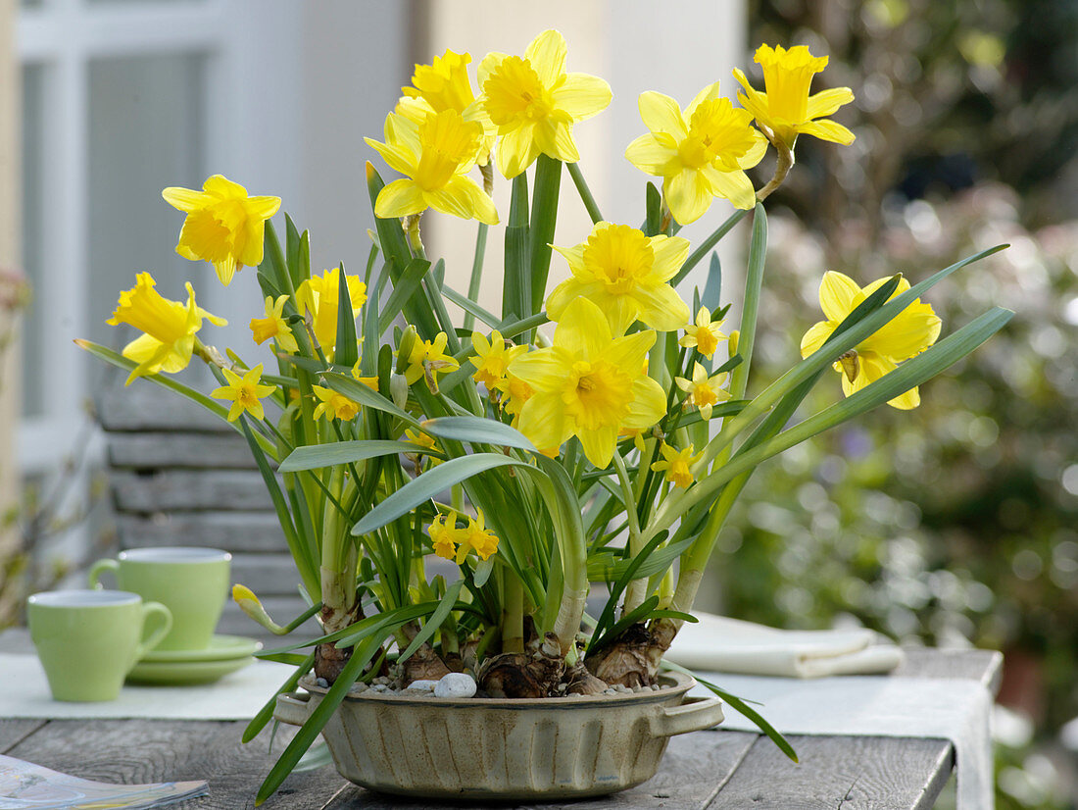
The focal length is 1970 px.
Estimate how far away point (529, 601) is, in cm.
136.0
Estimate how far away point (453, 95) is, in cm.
131.1
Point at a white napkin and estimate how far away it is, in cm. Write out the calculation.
Location: (779, 649)
Edges: (674, 643), (903, 656)
Span in pixels = √((903 − 674)² + (656 − 643)²) = 229 px
Actual span ≈ 21.4 cm
Depth = focal length × actual span / span in pixels = 1970 × 21.4 / 229 = 184.1 cm
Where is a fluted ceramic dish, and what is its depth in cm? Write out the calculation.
Location: (504, 741)
Edges: (277, 719), (720, 722)
Span in pixels = √((720 − 277)² + (722 − 719)²) = 443 px
Actual span ≈ 30.4 cm
Depth = focal length × actual span / span in pixels = 1970 × 30.4 / 443 = 135.2 cm
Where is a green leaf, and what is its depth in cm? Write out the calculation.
Location: (431, 487)
Edges: (352, 531), (505, 455)
Span in pixels = √((505 − 352)² + (531 − 455)²) = 171 px
Actual span ≈ 10.4 cm
Depth = focal length × actual span / span in pixels = 1970 × 10.4 / 171 = 119.8 cm
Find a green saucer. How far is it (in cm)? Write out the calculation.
Location: (184, 671)
Edges: (127, 677), (254, 660)
Span in pixels = √((254 − 127)² + (677 − 660)²) = 128 px
Actual span ≈ 11.3 cm
Depth = focal length × actual span / span in pixels = 1970 × 11.3 / 128 = 173.9 cm
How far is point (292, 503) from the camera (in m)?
1.413
